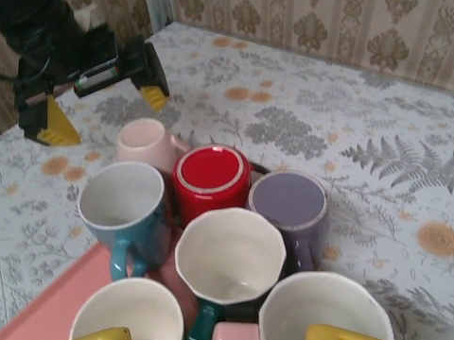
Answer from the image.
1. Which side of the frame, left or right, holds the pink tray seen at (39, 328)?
left
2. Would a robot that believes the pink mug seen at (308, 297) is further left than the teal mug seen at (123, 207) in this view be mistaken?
yes
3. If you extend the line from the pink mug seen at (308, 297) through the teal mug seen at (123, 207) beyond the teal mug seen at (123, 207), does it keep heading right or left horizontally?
left
